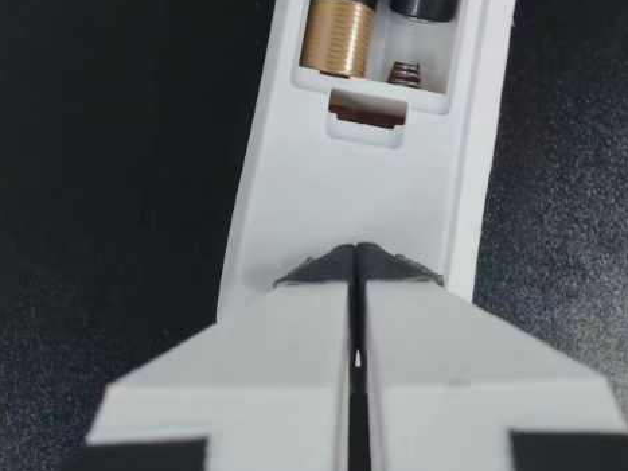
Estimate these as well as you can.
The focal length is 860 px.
Operator: From the surface at column 77, row 287, how far is the surface at column 244, row 39? No need to be exact.
Robot: 3 in
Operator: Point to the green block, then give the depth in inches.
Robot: No green block in view
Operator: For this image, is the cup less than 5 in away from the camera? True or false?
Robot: Not found
Operator: Could you estimate how far the spring is from the camera? No need to be exact.
Robot: 7 in
